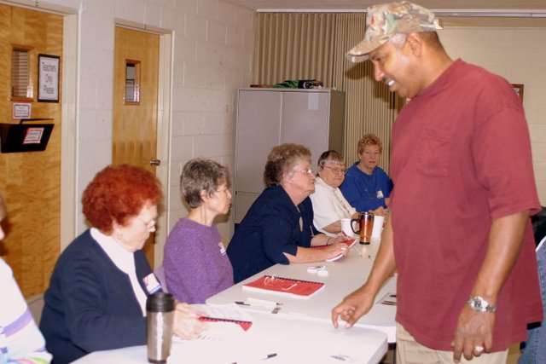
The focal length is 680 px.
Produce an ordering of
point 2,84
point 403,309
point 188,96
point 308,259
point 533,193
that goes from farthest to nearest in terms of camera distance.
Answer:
point 188,96, point 2,84, point 308,259, point 403,309, point 533,193

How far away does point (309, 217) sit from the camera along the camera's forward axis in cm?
418

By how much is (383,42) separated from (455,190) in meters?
0.43

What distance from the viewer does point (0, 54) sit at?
4.21 meters

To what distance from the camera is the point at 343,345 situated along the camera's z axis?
212 centimetres

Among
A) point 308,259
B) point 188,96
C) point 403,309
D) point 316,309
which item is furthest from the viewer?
point 188,96

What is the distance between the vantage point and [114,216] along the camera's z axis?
222cm

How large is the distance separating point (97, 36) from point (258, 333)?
3.31m

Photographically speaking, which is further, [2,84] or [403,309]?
[2,84]

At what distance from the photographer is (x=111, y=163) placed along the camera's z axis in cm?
517

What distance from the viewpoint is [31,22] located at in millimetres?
4426

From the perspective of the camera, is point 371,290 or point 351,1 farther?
point 351,1

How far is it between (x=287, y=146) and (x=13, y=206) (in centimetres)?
189

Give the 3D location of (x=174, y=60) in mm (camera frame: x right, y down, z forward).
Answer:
(-852, -1055, 5875)

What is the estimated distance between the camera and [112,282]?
7.09 feet

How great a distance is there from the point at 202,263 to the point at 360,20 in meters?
4.83

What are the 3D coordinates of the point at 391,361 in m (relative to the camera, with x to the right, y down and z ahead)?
(0.71, 1.07, 4.06)

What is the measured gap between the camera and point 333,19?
7105 mm

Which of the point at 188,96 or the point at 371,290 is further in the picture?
the point at 188,96

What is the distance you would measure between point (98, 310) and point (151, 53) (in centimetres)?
396

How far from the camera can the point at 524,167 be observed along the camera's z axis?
5.15 ft

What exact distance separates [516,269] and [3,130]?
11.3ft

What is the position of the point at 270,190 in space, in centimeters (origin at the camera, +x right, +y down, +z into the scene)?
(-1, 5, 370)
